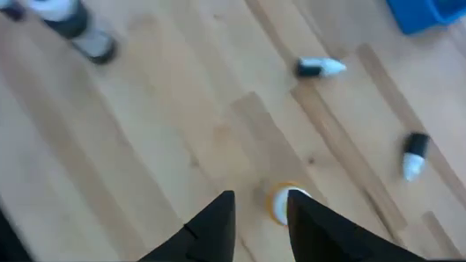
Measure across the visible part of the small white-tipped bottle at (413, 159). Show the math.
Actual size ≈ 4.9 cm
Edge pixels: (409, 181), (419, 132)
Size in pixels = √((419 − 409)² + (181 − 132)²) = 50 px
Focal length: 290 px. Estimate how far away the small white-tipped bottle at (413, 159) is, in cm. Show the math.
Distance from the camera = focal length × actual size / size in pixels = 290 × 4.9 / 50 = 28.4 cm
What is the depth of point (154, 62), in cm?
29.3
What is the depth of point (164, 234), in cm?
28.5
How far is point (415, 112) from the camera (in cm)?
30.0
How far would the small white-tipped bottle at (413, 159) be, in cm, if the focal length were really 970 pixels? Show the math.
Distance from the camera = focal length × actual size / size in pixels = 970 × 4.9 / 50 = 95.1 cm
